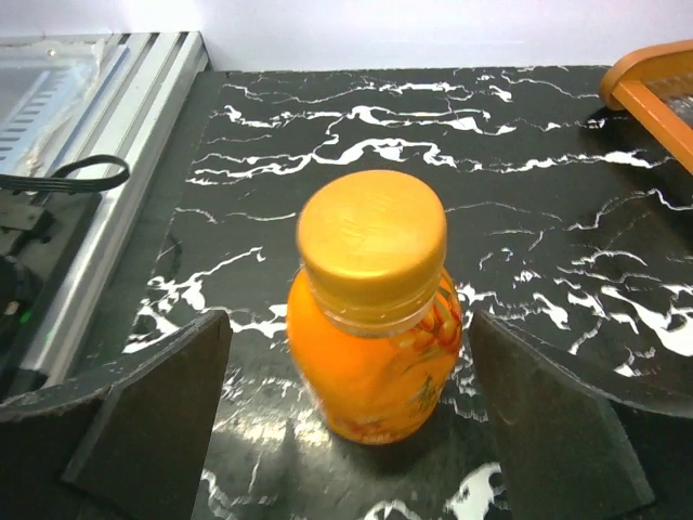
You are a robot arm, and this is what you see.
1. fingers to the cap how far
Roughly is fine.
5 centimetres, roughly.
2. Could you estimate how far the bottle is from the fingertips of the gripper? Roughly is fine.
4 centimetres away.
